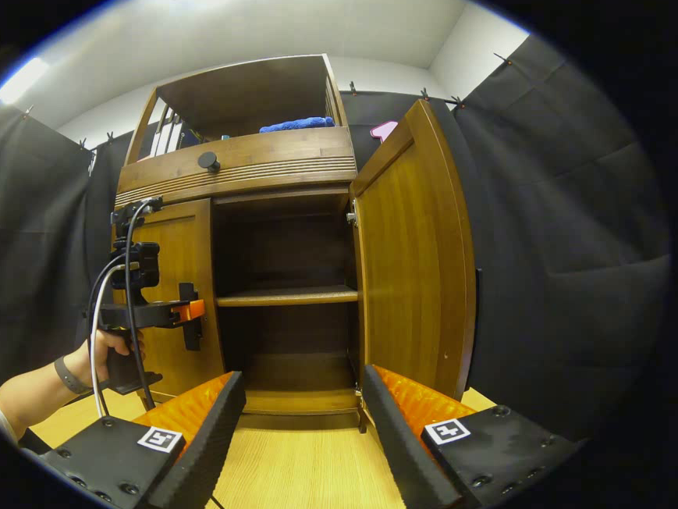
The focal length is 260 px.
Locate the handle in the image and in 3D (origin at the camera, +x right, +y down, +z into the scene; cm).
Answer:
(193,339), at (-27.2, 18.6, 39.1)

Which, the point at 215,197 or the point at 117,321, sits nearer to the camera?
the point at 117,321

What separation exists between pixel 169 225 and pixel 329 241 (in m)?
0.50

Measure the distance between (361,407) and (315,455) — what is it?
0.17 m

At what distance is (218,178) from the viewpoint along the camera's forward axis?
458 millimetres

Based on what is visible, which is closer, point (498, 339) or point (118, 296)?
point (118, 296)

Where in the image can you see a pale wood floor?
(302,464)

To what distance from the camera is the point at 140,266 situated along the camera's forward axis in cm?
25.1

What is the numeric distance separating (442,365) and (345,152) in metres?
0.47

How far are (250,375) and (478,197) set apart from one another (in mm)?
1190

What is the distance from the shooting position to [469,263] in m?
0.18

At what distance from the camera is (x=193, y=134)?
2.009ft

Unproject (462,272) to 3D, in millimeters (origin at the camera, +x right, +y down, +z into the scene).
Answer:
(97, 15, 179)

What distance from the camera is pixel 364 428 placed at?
1.548 ft

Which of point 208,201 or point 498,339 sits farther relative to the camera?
point 498,339

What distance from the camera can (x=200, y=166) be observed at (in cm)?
42.1

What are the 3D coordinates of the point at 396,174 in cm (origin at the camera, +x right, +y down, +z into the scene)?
(7.4, -11.1, 28.9)

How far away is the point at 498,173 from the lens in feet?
2.98

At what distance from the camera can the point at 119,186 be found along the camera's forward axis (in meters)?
0.42
